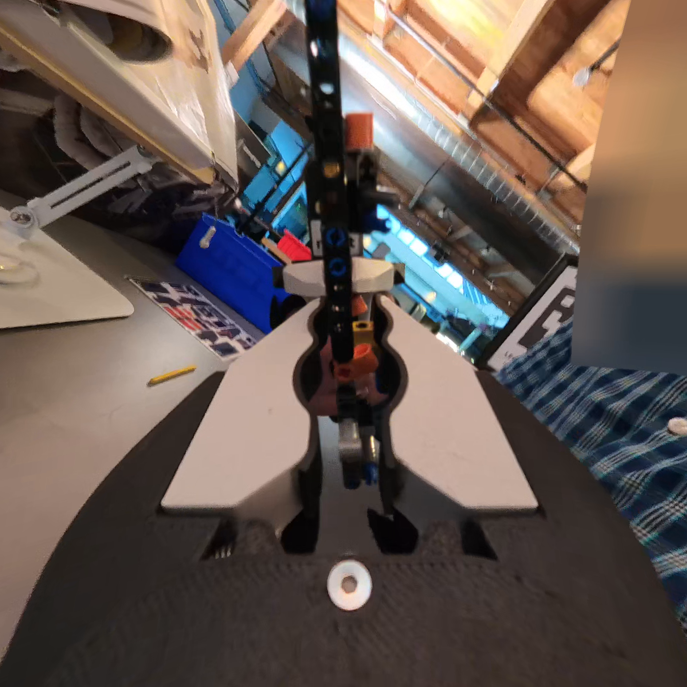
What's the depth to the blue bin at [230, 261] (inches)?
It's 24.3 inches away.
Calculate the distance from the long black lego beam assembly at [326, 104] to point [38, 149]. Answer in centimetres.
Roughly 48.4 centimetres.
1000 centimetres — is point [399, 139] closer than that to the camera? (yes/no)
Yes.
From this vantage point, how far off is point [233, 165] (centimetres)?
43.4 centimetres from the camera.
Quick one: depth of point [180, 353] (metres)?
Approximately 0.377 metres.
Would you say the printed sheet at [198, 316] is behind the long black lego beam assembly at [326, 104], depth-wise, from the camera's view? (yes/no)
Yes.
